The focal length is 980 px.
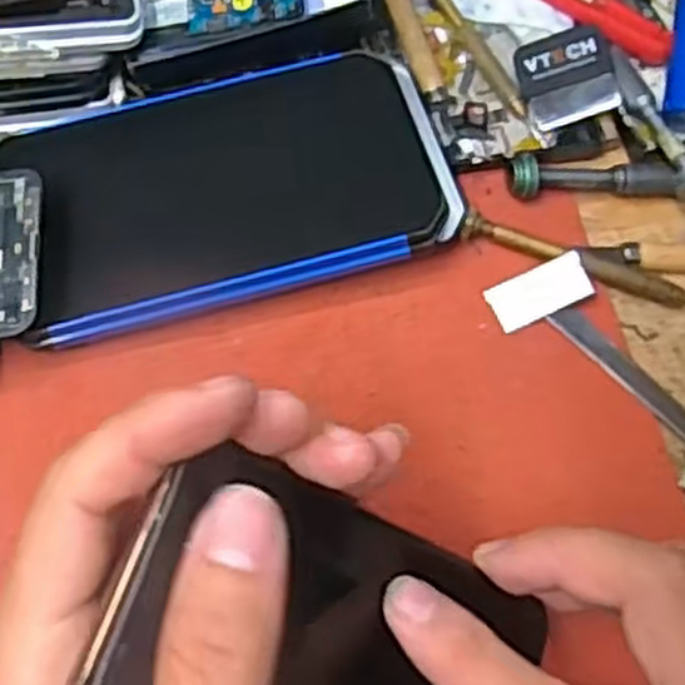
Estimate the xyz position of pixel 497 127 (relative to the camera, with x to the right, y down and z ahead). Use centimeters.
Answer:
(6.8, -9.4, 42.5)

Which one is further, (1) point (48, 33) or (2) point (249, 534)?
(1) point (48, 33)

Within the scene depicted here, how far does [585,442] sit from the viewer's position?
375 mm

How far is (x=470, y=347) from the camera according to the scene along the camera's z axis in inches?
15.21

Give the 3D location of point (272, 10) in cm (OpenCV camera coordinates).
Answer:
(-2.8, -13.4, 37.9)

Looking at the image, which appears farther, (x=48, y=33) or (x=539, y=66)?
(x=539, y=66)

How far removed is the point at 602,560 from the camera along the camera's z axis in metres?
0.263

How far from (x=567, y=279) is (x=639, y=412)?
0.181 ft

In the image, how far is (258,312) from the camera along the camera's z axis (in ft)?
1.267

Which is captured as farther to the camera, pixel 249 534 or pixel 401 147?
pixel 401 147

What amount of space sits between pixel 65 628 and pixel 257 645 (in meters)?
0.042

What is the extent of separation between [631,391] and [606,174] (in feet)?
0.296

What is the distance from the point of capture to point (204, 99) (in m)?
0.395

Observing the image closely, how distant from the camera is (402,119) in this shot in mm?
396

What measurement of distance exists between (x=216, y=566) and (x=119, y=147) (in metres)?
0.228

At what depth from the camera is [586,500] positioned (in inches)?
14.45

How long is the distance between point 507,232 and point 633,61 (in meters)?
0.111

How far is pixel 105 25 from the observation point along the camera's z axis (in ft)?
1.188

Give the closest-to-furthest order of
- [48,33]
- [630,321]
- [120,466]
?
1. [120,466]
2. [48,33]
3. [630,321]

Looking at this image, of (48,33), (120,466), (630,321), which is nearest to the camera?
(120,466)

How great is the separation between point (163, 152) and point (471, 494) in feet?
0.586

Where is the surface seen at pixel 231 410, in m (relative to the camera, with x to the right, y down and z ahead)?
(-0.024, 0.014, 0.212)

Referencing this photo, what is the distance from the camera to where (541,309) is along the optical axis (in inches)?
15.35
